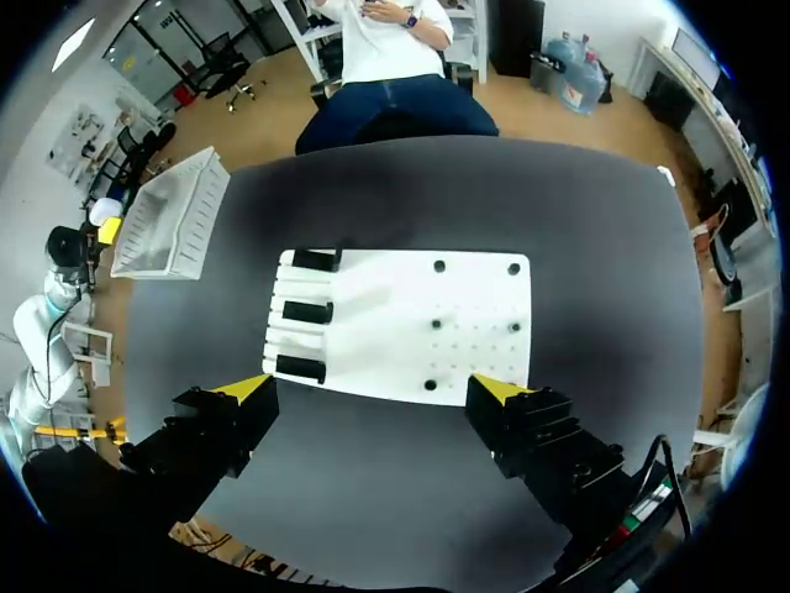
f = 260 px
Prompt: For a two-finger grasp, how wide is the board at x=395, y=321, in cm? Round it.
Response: 16 centimeters

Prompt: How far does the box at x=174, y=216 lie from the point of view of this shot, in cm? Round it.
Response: 45 centimeters

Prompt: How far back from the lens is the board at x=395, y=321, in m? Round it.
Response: 0.27 meters

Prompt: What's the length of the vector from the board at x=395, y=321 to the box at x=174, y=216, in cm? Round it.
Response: 56 centimeters

